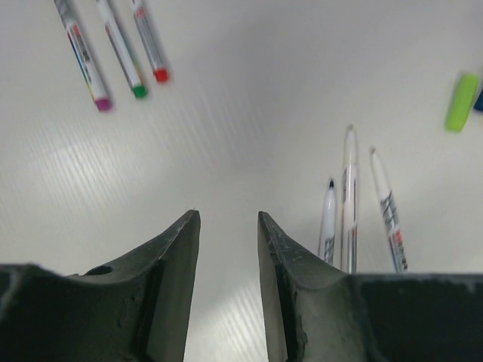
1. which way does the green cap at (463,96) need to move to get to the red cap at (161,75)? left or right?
Left
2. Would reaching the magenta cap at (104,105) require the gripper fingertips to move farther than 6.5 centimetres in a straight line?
Yes
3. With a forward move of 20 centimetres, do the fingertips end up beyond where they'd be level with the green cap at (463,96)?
Yes
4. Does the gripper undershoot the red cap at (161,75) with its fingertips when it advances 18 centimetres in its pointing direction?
No
